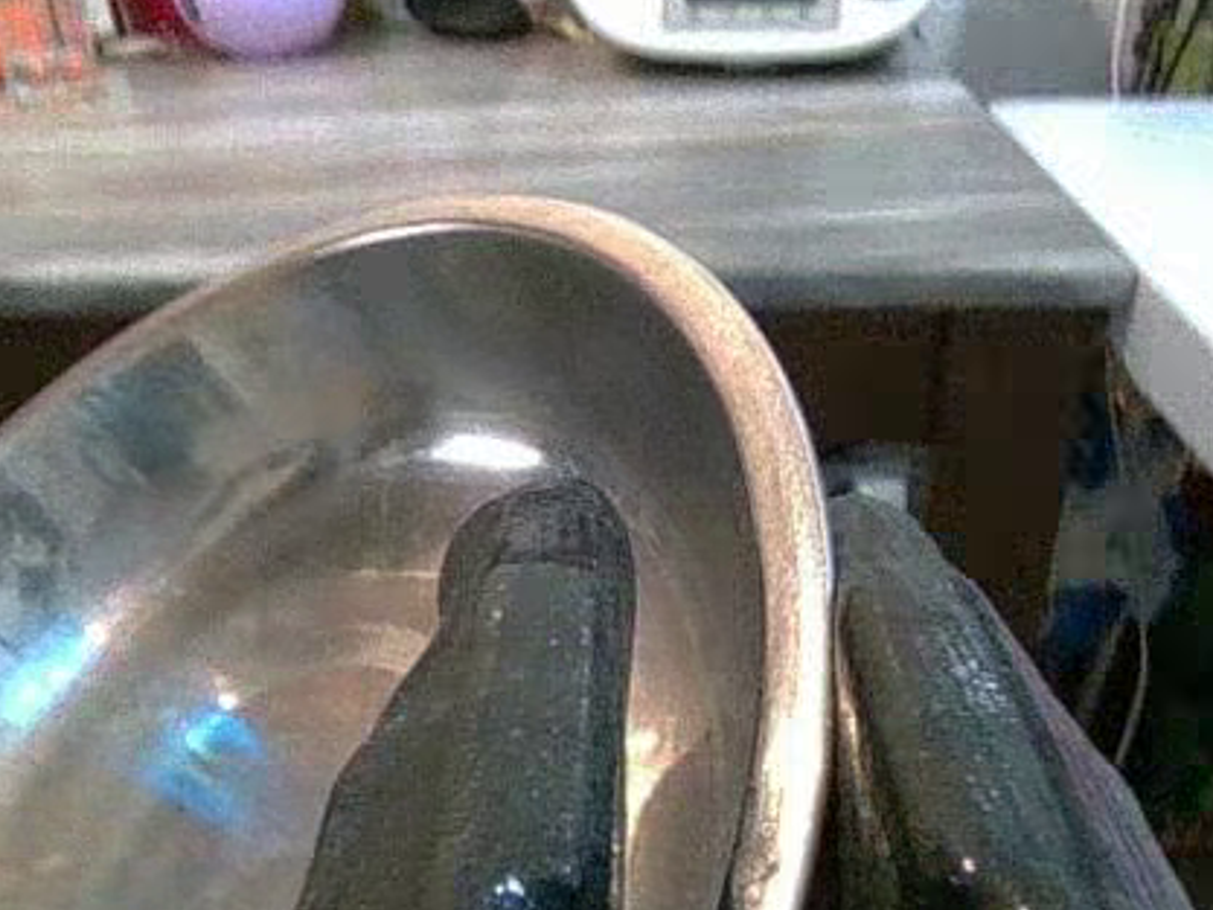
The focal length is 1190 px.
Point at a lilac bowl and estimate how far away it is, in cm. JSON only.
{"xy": [254, 7], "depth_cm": 87.6}
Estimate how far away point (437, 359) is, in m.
0.168
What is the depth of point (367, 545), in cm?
17.7
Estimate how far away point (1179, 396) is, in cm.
41.7
